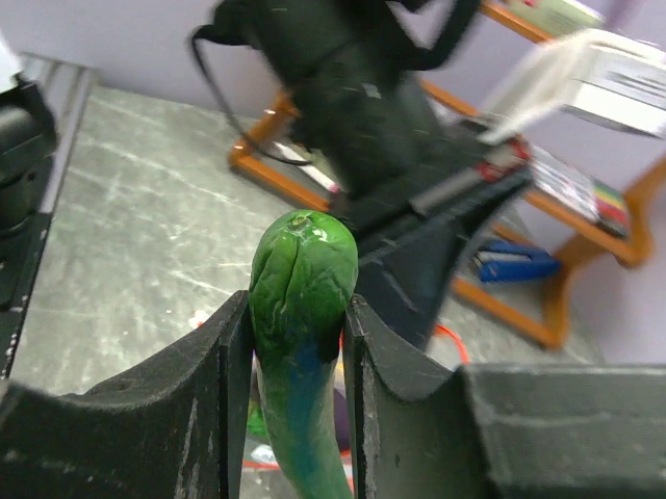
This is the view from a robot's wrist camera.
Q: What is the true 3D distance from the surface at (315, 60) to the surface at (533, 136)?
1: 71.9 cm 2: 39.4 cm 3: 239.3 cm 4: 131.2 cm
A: 1
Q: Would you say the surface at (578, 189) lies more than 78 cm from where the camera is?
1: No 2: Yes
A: 1
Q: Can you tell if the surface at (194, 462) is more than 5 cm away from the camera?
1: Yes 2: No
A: 1
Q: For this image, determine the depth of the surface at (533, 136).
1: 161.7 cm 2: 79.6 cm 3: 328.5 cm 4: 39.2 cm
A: 2
